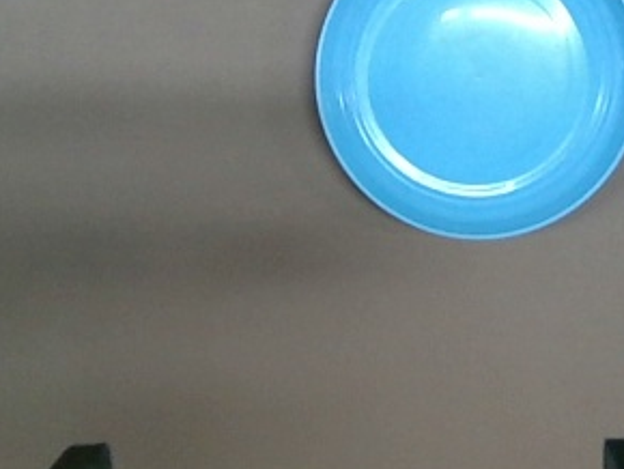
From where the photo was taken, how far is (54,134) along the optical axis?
1.805 feet

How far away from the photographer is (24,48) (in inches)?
21.20

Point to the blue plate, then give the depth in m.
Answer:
[480, 78], 0.499 m

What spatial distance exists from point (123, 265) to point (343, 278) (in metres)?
0.14

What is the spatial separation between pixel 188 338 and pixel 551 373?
241mm

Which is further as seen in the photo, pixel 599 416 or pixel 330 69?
pixel 599 416

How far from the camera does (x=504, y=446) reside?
564 mm

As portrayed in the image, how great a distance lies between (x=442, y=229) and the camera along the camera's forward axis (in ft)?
1.67

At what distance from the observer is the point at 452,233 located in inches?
19.92

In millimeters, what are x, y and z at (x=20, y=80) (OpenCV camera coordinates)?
(-183, -98, 544)

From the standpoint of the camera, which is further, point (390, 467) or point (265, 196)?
point (390, 467)

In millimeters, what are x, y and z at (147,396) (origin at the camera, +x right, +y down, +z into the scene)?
(-108, 107, 589)

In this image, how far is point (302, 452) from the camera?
0.58 meters

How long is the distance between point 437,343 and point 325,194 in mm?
123

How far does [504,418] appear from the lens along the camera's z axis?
22.00 inches

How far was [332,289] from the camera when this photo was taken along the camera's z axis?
1.811 ft

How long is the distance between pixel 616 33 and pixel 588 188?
9.5cm

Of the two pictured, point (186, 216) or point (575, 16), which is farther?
point (186, 216)
